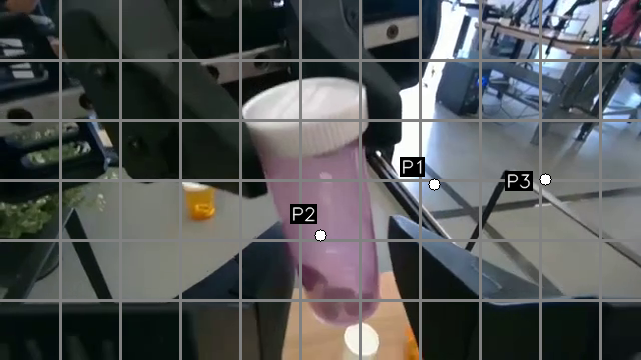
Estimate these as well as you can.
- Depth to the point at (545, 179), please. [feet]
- Close to 8 feet.
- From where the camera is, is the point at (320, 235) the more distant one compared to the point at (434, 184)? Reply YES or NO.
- NO
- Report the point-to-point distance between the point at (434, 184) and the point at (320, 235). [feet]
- I get 8 feet.
